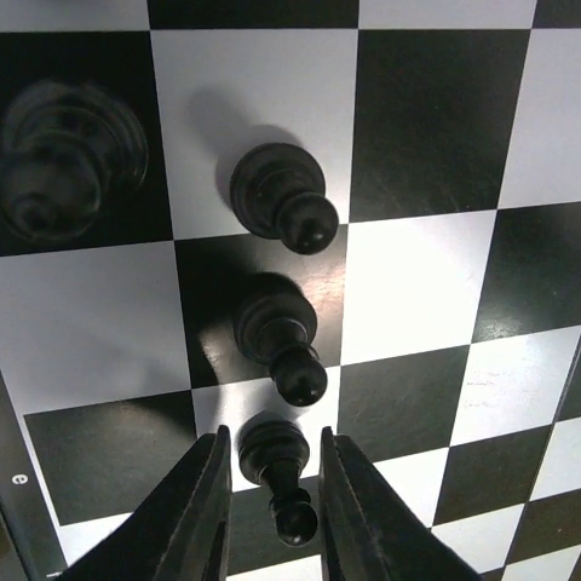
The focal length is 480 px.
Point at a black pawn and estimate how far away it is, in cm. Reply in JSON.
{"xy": [279, 184], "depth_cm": 6.9}
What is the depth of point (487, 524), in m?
0.143
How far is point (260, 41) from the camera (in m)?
0.070
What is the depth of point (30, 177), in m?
0.042
